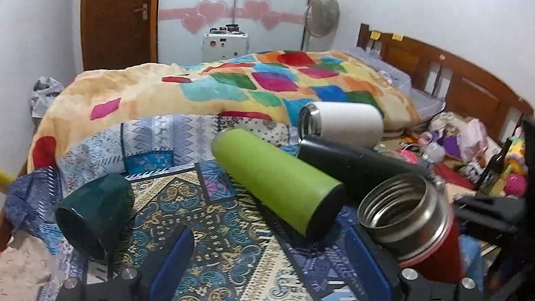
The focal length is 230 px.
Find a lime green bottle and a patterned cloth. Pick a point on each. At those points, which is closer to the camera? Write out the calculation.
Lime green bottle: at (277, 184), depth ≈ 22.2 cm
Patterned cloth: at (233, 261), depth ≈ 19.9 cm
Comparison: 19.9 < 22.2
Closer to the camera: patterned cloth
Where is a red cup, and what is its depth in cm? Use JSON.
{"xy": [410, 221], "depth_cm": 10.7}
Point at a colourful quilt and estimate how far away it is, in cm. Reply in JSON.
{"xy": [233, 88], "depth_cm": 61.2}
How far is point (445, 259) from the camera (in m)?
0.10
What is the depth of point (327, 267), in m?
0.20
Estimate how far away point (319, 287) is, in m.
0.18
